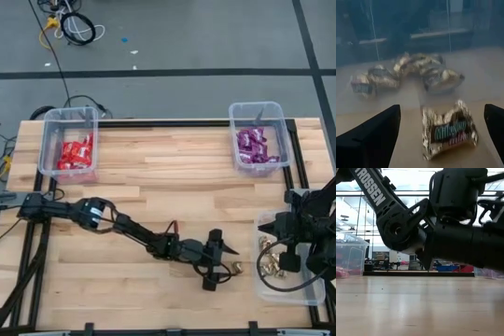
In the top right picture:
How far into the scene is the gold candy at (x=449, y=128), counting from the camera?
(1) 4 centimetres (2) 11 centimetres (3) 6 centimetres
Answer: (2) 11 centimetres
